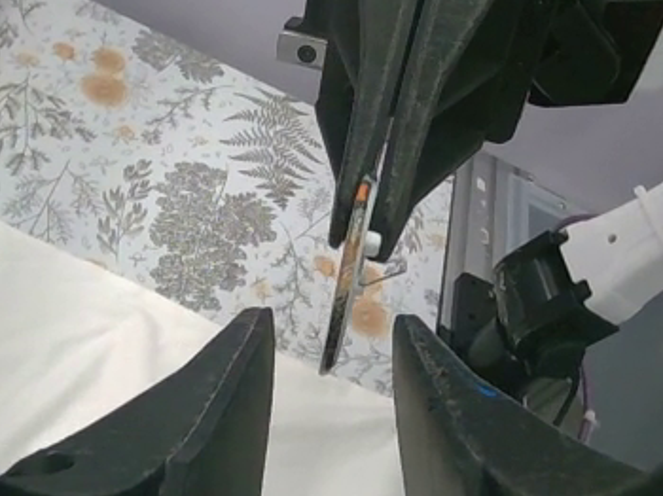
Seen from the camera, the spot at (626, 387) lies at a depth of 69.9 cm.
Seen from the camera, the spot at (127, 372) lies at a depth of 49.7 cm.
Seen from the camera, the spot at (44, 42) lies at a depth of 66.0 cm.
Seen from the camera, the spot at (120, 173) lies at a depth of 60.4 cm.
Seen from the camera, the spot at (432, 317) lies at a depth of 64.8 cm.
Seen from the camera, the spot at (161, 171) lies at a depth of 62.3 cm.
